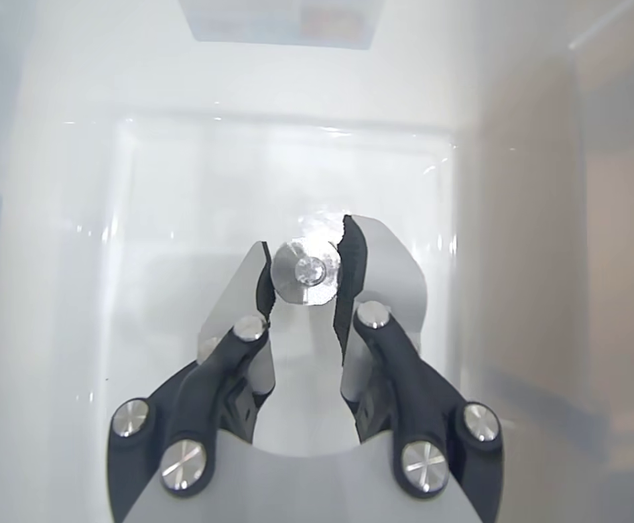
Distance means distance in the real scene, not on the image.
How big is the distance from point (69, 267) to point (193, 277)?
0.191 feet

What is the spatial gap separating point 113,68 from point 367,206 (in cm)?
12.3

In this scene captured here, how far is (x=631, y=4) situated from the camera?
0.069 meters

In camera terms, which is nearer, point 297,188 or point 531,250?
point 531,250

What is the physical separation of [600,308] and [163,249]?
0.170 m

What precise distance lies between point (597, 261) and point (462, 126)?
3.54 inches

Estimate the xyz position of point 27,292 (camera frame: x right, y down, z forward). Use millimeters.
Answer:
(-135, 14, 147)

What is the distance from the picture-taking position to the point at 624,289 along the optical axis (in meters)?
0.081

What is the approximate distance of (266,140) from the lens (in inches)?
6.16

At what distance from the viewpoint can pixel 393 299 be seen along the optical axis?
0.098 metres

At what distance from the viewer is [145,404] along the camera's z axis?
7.2 centimetres

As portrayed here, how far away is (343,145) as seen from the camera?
0.158 meters

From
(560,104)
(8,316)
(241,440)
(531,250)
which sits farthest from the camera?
(8,316)

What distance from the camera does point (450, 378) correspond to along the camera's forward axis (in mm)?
156

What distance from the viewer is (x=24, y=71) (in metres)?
0.105

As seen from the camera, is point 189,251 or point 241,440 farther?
point 189,251

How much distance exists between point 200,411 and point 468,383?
0.424 ft

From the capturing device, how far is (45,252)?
0.485 ft

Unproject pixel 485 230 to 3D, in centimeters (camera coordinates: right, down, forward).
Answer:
(7.5, -1.4, 14.1)

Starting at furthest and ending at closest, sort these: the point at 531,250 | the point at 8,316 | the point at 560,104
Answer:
1. the point at 8,316
2. the point at 531,250
3. the point at 560,104

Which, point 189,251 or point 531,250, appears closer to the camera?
point 531,250

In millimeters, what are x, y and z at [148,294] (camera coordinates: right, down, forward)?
(-80, 16, 153)

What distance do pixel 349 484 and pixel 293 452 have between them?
114 mm
